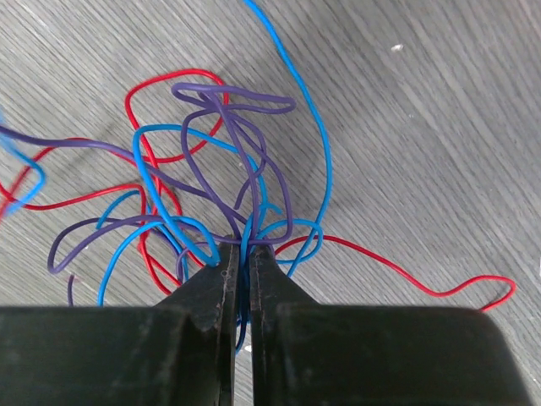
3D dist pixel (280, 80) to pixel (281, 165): 34 mm
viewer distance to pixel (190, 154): 150 mm
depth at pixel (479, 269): 182 mm
